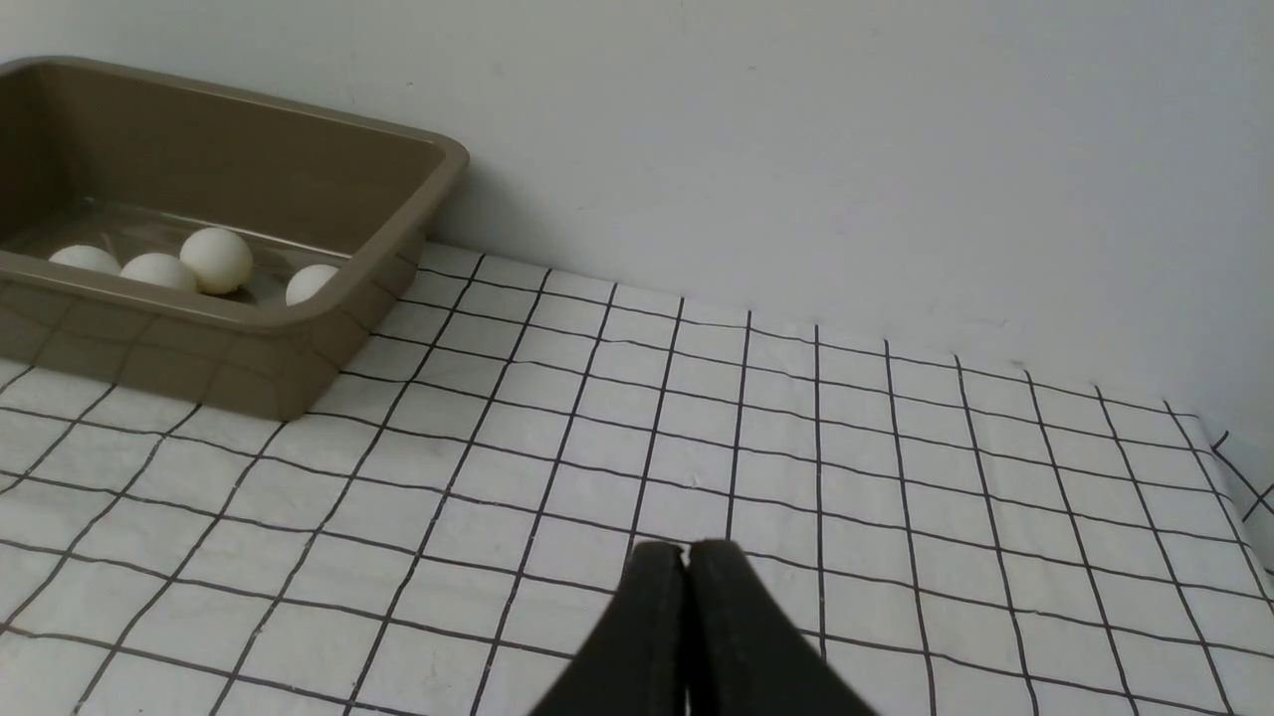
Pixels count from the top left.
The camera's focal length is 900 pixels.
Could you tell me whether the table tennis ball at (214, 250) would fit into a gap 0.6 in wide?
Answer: No.
